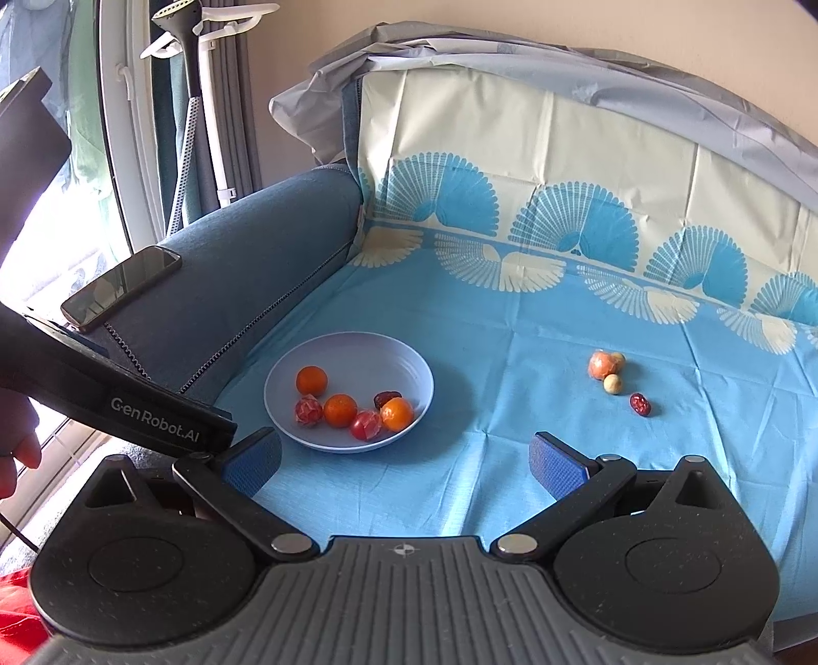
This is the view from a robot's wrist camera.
**where is the pale blue plate at column 362, row 366 relative to the orange fruit at column 339, row 407 in camera left/right, up/down, forward/back terms?
A. 16 mm to the right, 40 mm up and 83 mm forward B. 16 mm to the right, 40 mm down and 83 mm forward**
A.

**Vertically in the frame, which direction is the dark phone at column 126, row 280 from the orange fruit at column 339, row 407: down or up?
A. up B. down**
A.

**To bring the dark phone to the pale blue plate at column 362, row 366, is the motion to the right or to the left in the image?
A. right B. left**
A.

**Is the orange fruit at column 339, row 407 over 20 mm wide?
A. Yes B. No**
A.

